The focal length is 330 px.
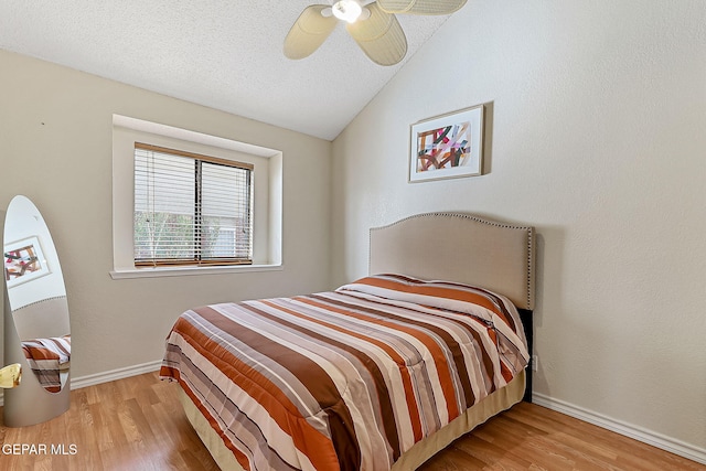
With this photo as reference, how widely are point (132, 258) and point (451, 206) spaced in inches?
107

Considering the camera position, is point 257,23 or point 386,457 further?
point 257,23

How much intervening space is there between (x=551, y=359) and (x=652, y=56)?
188 cm

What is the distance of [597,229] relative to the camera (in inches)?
78.8

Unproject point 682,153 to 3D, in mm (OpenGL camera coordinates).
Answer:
(1735, 430, -1734)

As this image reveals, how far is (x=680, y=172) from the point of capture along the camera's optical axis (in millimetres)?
1740

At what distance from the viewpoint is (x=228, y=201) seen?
341 centimetres

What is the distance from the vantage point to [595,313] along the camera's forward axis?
2020 millimetres

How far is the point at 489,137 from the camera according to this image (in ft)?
8.13

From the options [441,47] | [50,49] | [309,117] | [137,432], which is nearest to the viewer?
[137,432]

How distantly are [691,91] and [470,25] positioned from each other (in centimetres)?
151

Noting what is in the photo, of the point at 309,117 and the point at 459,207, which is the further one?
the point at 309,117

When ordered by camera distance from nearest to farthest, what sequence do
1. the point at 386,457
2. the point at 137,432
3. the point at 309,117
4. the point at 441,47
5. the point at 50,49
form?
the point at 386,457 < the point at 137,432 < the point at 50,49 < the point at 441,47 < the point at 309,117

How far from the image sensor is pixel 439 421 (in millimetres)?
1441

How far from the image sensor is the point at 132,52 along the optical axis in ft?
7.55

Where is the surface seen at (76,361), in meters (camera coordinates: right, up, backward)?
(-1.97, -0.90, -2.34)

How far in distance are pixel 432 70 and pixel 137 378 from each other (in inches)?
136

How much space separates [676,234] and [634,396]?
0.94 m

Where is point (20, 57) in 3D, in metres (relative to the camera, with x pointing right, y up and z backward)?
(-2.15, 1.15, -2.13)

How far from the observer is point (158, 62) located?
7.92ft

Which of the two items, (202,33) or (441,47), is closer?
(202,33)

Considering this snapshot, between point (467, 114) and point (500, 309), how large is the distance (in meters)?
1.48

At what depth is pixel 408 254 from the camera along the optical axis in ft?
9.27
